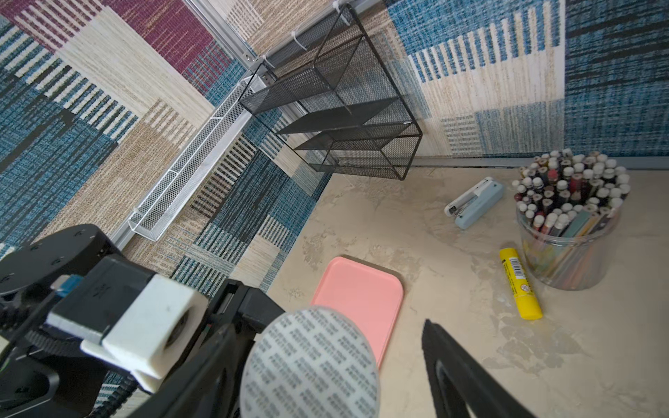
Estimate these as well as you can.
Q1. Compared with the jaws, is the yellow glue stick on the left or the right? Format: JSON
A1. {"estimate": "right"}

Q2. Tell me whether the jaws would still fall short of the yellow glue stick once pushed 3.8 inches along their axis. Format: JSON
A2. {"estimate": true}

